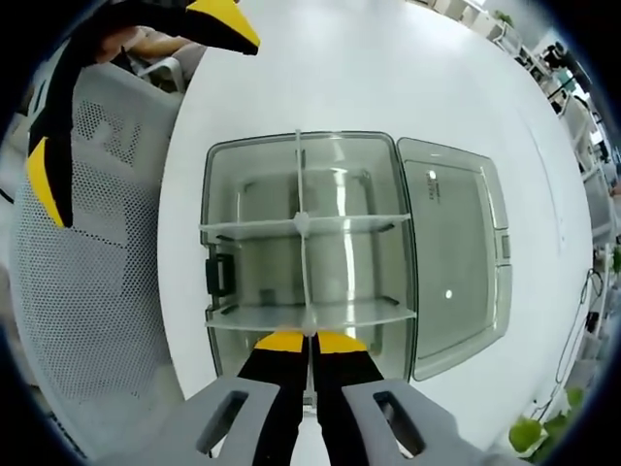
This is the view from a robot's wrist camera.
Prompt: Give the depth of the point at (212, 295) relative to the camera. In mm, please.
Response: 103 mm

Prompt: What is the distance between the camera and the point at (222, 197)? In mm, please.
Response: 129 mm

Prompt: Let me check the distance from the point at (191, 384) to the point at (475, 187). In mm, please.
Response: 309 mm

